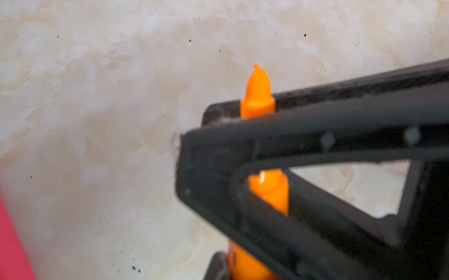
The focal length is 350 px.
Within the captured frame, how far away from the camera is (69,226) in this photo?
258mm

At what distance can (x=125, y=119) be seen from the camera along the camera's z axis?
0.289 meters

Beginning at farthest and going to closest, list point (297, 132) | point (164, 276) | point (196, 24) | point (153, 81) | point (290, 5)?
point (290, 5) > point (196, 24) > point (153, 81) > point (164, 276) > point (297, 132)

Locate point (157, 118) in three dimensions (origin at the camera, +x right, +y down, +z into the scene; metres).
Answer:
(-0.054, -0.019, 0.295)

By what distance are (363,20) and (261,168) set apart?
14.82 inches

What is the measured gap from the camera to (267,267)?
0.263 ft

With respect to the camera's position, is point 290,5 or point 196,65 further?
point 290,5

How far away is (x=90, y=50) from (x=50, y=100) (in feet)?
0.169

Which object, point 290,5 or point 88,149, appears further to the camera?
point 290,5

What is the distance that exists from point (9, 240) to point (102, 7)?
0.188 m

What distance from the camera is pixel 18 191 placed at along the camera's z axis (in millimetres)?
258

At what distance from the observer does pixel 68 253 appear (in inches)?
9.96

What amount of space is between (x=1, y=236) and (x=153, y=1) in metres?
0.213

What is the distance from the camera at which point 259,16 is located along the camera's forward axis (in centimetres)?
35.5

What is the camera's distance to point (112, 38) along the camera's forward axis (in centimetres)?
31.1

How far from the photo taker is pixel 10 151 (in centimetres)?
26.5

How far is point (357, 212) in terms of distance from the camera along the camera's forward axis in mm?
105

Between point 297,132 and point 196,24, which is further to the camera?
point 196,24

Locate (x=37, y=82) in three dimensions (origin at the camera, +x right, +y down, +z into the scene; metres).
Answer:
(-0.145, -0.045, 0.284)

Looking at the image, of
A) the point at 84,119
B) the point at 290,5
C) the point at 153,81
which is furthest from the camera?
the point at 290,5

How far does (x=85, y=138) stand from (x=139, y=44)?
90mm

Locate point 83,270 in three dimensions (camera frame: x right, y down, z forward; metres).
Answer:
(-0.089, 0.075, 0.251)

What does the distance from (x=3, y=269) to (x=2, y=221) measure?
0.086 feet
